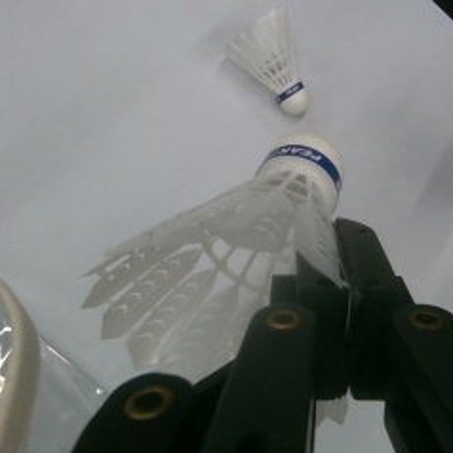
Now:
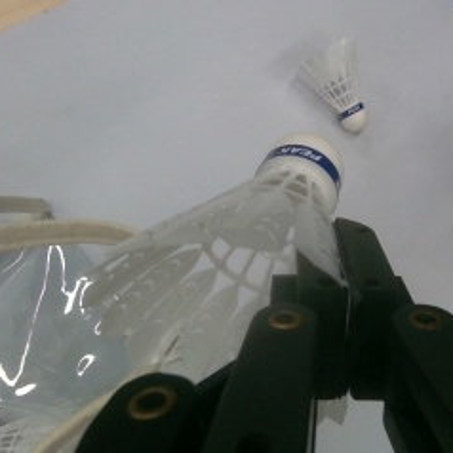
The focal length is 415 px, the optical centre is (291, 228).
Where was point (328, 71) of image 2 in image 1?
[259, 48]
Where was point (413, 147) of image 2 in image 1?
[363, 127]
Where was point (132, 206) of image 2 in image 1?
[40, 220]
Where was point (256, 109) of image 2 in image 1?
[182, 97]
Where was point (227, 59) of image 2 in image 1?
[145, 43]
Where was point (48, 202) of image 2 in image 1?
out of view
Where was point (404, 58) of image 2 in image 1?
[346, 30]
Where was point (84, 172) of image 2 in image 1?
out of view
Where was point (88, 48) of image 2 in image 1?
out of view
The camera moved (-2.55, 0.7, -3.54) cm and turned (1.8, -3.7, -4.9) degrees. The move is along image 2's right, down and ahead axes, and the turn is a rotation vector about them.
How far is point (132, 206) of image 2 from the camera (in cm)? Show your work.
Match in image 1: (40, 220)
Lens distortion: small
With the camera's turn undone = (40, 220) rotated by (-1.8, 3.7, 4.9) degrees = (76, 214)
Shift in x = 76 - 132 = -56 px
Pixels from centre = 76 - 291 = -215 px
Depth = (focal length * move right - pixels from centre * move ahead) / shift = (415 * (-2.55) - (-215) * (-3.54)) / (-56) = (-1058.25 - 761.1) / (-56) = -1819.35 / (-56) = 32.5 cm
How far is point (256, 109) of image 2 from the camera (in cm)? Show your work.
Match in image 1: (182, 97)
Lens distortion: small
With the camera's turn undone = (182, 97) rotated by (-1.8, 3.7, 4.9) degrees = (222, 105)
Shift in x = 222 - 256 = -34 px
Pixels from centre = 222 - 291 = -69 px
Depth = (focal length * move right - pixels from centre * move ahead) / shift = (415 * (-2.55) - (-69) * (-3.54)) / (-34) = (-1058.25 - 244.26) / (-34) = -1302.51 / (-34) = 38.3 cm
